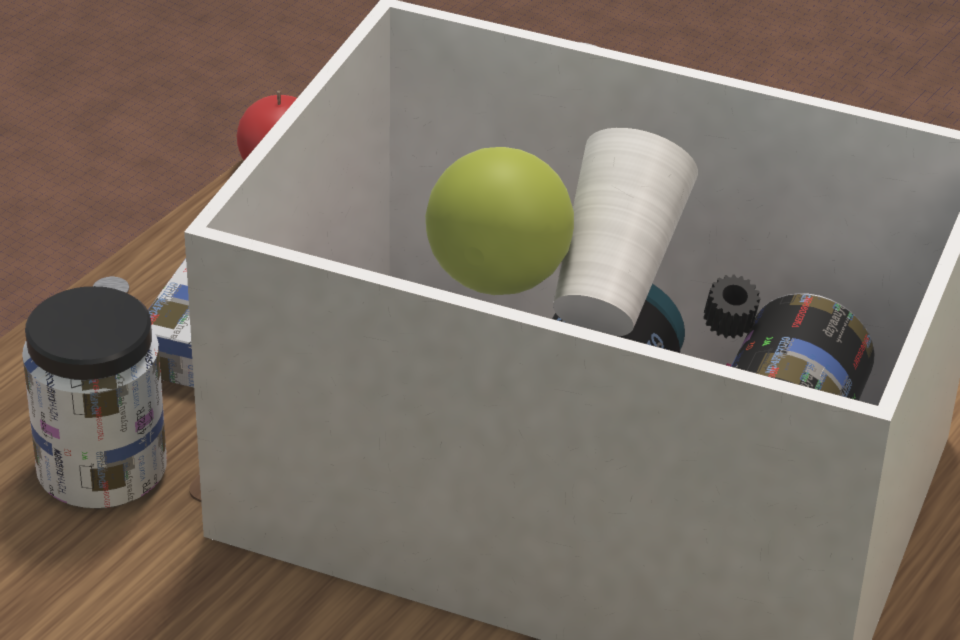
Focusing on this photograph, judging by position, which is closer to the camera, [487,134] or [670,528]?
[670,528]

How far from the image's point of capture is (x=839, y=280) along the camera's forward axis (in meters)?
1.446

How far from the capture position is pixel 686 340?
1518 millimetres

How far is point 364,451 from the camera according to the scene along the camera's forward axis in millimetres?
1317

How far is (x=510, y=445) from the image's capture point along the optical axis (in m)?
1.273

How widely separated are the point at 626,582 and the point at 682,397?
0.139 m

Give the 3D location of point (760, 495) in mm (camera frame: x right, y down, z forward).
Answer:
(142, 89, 1227)

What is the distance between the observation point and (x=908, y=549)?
1418 millimetres

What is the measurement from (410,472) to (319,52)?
7.289 feet

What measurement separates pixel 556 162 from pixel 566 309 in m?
0.167

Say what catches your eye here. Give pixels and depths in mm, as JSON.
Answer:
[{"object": "gear", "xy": [731, 306], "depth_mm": 1381}, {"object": "jar", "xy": [94, 397], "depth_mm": 1367}]

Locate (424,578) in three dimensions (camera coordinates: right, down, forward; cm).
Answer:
(-3.1, 14.5, 135.8)

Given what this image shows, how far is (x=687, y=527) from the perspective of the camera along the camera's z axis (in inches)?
49.55

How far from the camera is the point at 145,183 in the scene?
321.3 cm

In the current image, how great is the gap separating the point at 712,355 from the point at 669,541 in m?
0.268

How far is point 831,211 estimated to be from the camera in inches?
55.87

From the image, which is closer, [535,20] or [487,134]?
[487,134]
